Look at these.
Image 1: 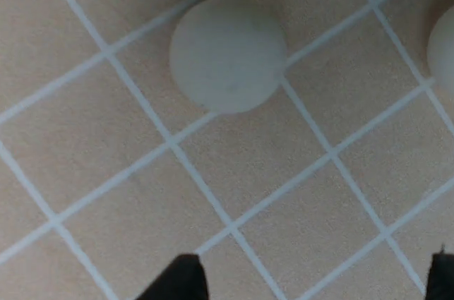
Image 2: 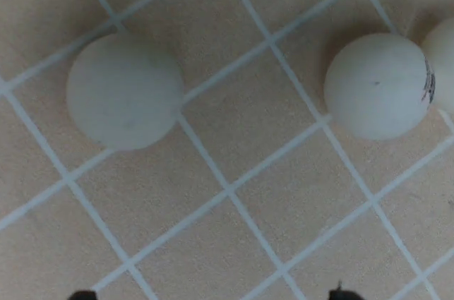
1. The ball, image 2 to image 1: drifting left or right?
right
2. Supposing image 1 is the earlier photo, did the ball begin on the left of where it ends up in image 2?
no
